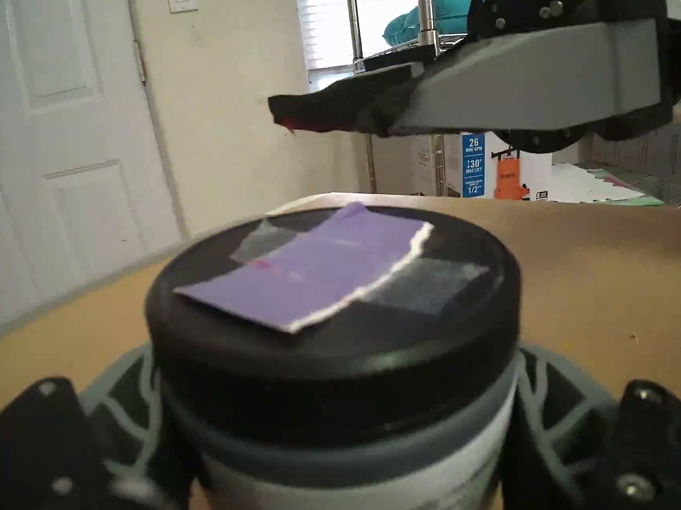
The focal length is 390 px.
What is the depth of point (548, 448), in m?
0.061
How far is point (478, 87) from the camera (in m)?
0.092
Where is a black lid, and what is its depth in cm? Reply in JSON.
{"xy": [375, 372], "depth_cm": 4.9}
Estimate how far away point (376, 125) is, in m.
0.095
